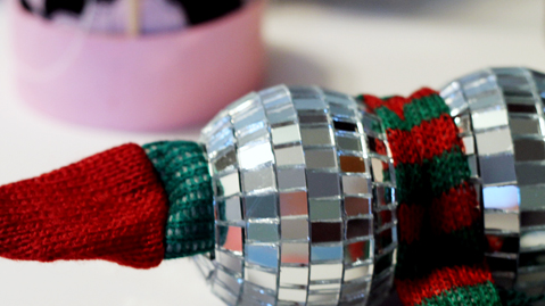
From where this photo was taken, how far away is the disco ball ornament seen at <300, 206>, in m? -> The depth is 0.362 metres.
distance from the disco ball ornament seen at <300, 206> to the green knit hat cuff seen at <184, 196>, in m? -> They're about 0.039 metres apart.
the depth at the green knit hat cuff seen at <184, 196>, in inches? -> Close to 14.6 inches.
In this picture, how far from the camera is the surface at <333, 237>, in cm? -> Around 36.3 centimetres.
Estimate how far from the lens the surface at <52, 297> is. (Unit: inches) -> Around 16.9 inches.
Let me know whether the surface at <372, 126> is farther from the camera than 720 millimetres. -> No
